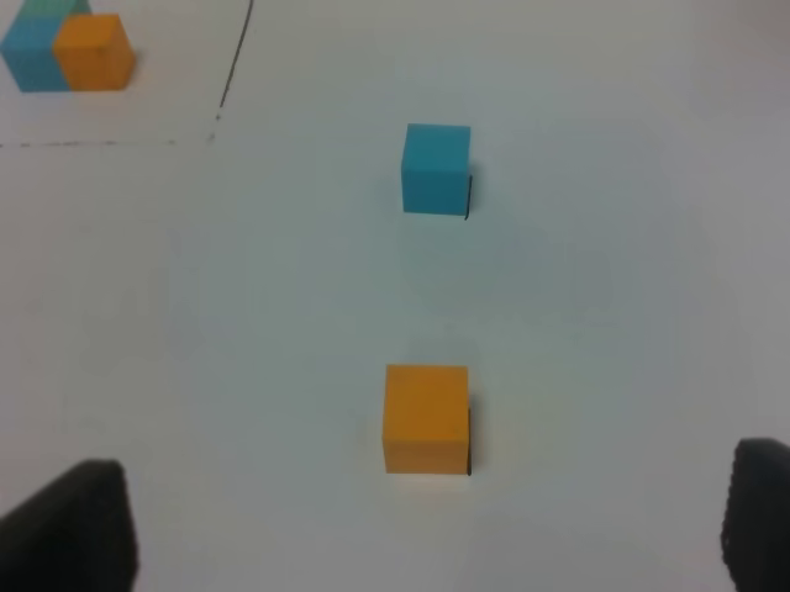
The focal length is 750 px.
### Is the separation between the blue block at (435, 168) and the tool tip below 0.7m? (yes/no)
Yes.

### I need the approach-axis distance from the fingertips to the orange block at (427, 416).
About 0.210m, forward only.

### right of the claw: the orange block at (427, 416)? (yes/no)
Yes.

